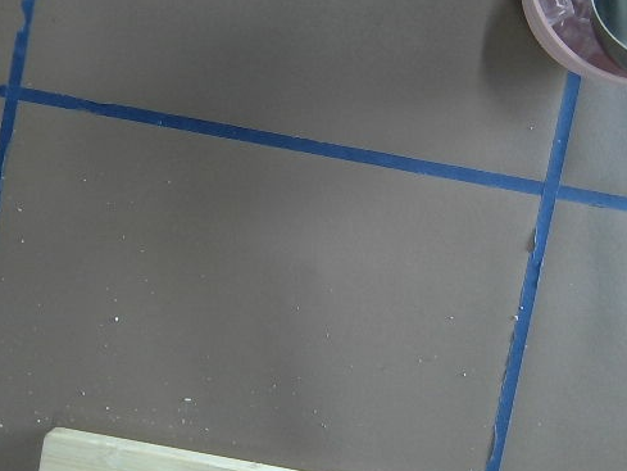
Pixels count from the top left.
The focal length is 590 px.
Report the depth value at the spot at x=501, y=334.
roughly 435 millimeters
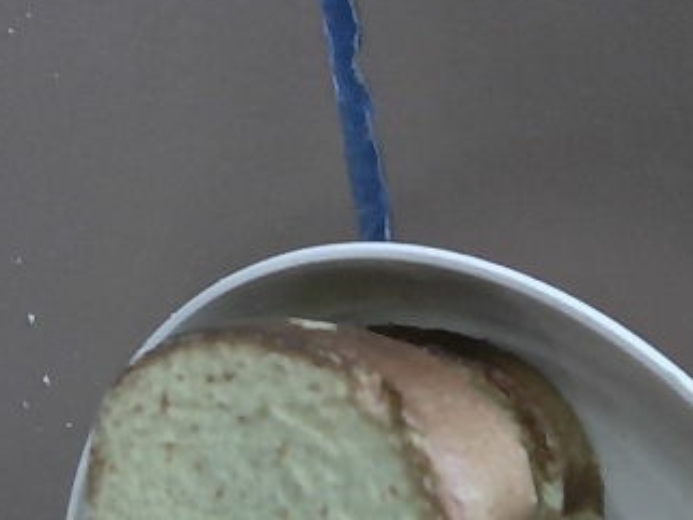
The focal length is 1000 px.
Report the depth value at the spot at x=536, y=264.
roughly 207 millimeters
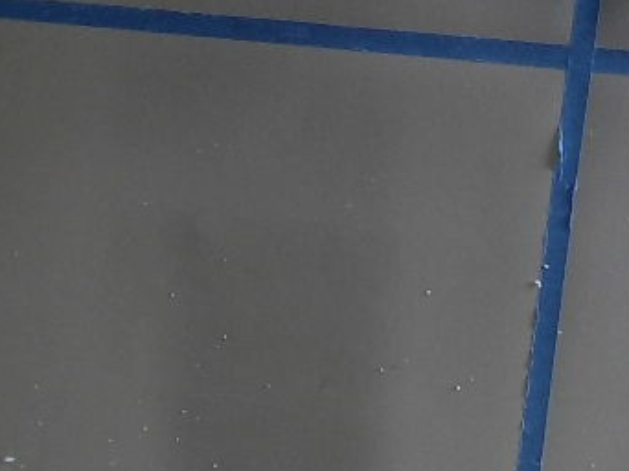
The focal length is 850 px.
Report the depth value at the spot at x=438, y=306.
roughly 360 millimeters
